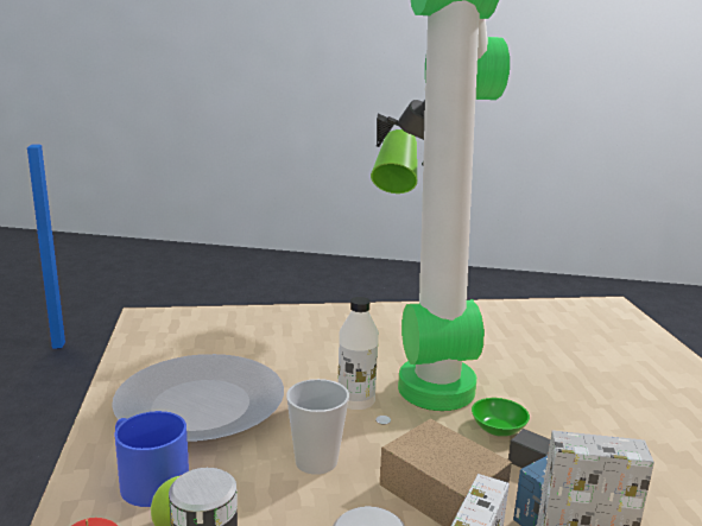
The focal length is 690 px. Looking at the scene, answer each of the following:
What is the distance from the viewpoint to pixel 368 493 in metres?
0.879

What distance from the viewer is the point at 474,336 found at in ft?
3.431

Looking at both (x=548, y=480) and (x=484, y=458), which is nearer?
(x=548, y=480)

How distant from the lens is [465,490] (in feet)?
2.614

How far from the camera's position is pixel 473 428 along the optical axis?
1.024 metres

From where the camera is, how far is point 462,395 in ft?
3.484

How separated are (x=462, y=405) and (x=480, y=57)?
53.2 cm

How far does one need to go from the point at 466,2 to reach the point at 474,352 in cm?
51.0

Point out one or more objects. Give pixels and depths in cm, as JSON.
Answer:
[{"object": "bottle", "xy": [359, 355], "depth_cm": 103.1}, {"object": "plate", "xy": [203, 393], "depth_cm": 108.8}, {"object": "cup", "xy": [317, 426], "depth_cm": 87.7}]

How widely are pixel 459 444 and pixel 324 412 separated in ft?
0.586

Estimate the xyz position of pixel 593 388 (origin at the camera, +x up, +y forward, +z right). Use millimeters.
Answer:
(-212, 1143, 408)

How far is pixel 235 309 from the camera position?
140.2 cm

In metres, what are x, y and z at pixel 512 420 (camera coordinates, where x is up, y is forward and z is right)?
(-0.239, 1.033, 0.245)

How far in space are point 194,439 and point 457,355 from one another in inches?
15.91

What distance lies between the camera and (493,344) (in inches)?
50.65

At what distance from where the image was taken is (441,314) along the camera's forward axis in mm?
1040

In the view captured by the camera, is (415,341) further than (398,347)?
No

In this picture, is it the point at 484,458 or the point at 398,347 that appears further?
the point at 398,347
